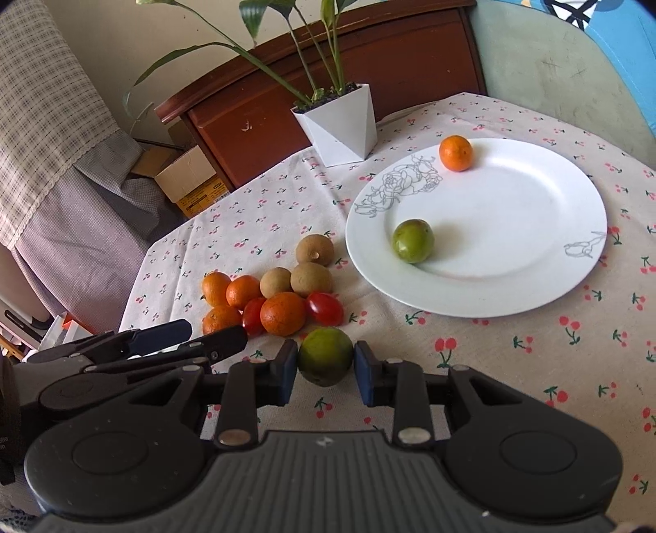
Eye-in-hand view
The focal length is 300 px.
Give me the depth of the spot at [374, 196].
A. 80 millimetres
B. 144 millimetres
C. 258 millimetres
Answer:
C.
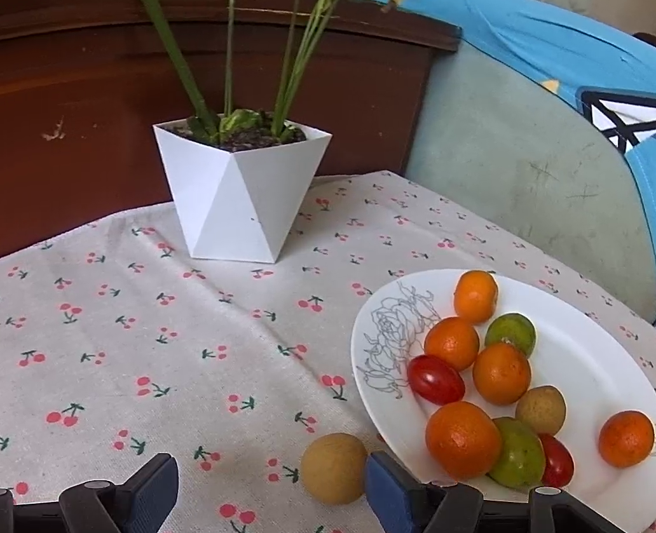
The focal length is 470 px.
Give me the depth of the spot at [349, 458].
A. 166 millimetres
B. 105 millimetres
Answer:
A.
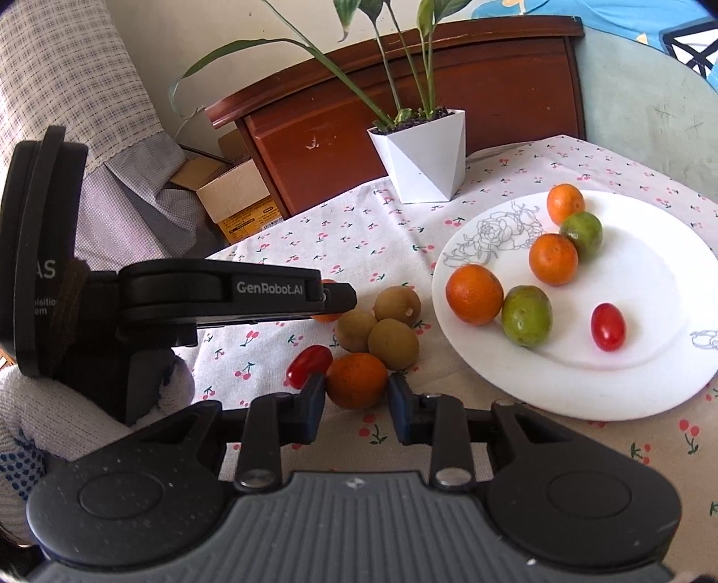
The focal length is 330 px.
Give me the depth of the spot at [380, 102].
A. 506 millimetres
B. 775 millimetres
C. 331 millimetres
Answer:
C.
